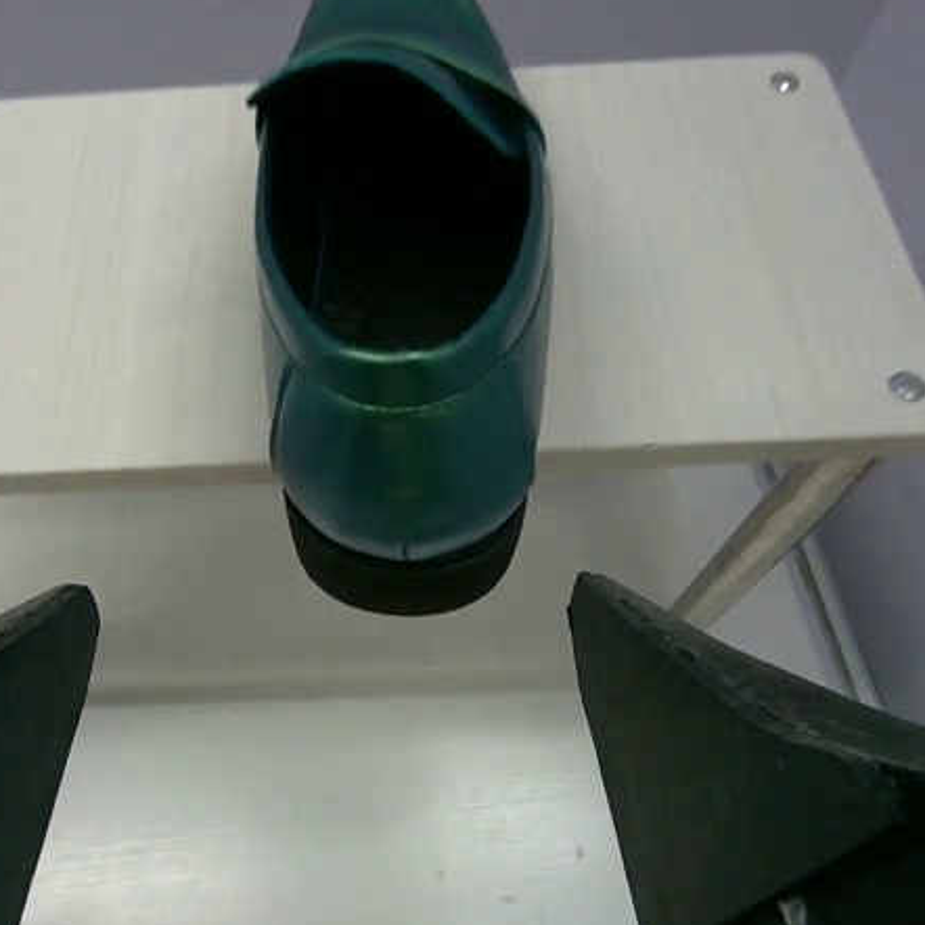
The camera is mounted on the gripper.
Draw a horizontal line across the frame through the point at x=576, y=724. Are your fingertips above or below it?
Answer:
Above.
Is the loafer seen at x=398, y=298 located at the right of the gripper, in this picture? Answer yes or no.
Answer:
Yes.
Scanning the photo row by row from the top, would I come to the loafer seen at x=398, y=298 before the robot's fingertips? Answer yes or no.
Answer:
Yes.
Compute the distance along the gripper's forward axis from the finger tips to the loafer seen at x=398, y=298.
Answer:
About 14.2 cm.
